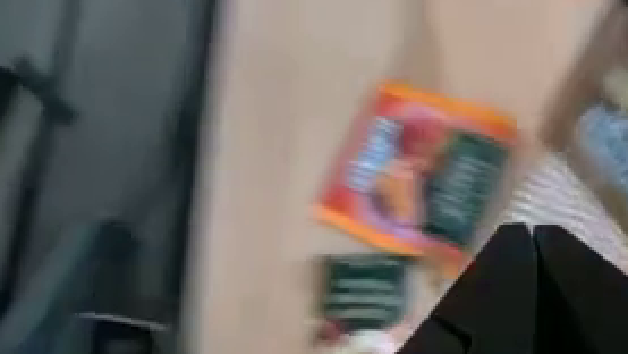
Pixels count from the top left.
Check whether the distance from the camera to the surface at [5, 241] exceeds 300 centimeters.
No
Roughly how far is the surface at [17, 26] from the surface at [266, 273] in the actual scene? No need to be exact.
237 centimeters
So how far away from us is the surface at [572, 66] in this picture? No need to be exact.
26 centimeters
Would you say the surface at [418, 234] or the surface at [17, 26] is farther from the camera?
The surface at [17, 26]
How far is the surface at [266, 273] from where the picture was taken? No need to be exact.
33 centimeters
